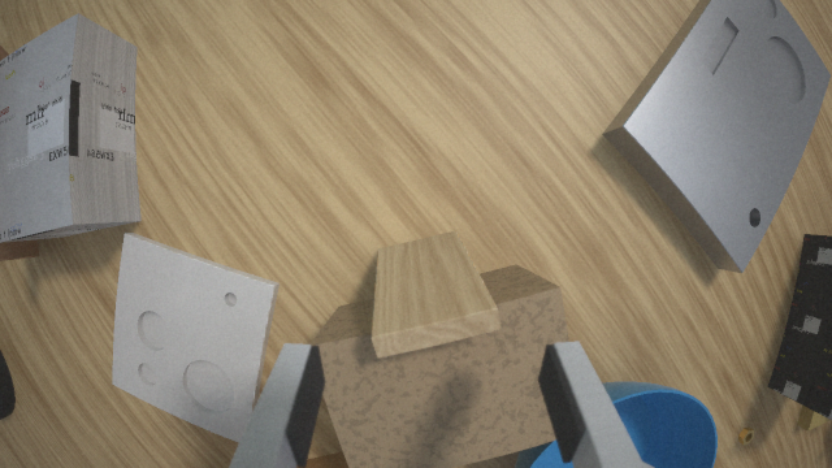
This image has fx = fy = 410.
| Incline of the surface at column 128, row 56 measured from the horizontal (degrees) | 90 deg |
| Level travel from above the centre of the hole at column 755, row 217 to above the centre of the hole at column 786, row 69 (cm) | 11.8cm |
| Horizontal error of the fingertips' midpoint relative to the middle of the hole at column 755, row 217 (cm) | 21.1cm |
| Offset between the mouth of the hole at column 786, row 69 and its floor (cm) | 0.4cm |
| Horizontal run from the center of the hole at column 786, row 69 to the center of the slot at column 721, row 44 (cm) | 7.0cm |
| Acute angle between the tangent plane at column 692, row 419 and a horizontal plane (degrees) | 74 deg |
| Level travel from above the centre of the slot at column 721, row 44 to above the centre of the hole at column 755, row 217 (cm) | 11.1cm |
